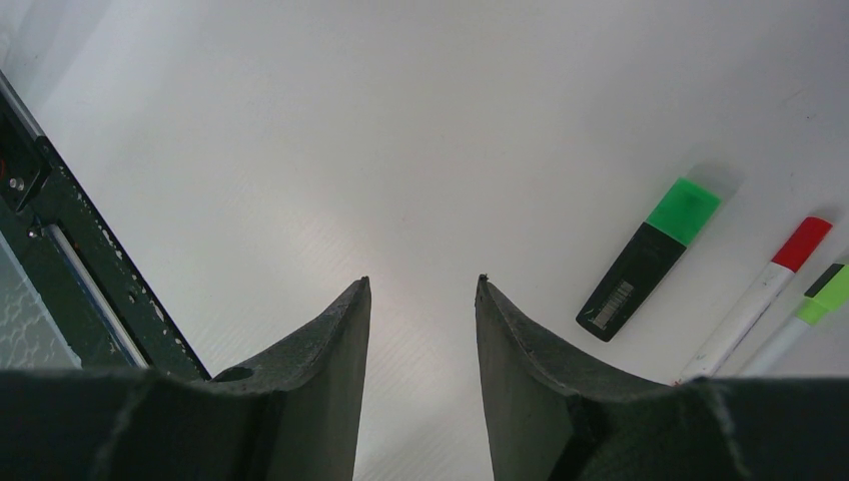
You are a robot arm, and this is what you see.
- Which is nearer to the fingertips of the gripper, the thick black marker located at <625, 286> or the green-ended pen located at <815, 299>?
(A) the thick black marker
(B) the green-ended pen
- A
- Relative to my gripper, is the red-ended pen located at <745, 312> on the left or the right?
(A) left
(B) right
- B
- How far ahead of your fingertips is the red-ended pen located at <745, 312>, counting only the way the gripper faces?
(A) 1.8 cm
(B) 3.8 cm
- B
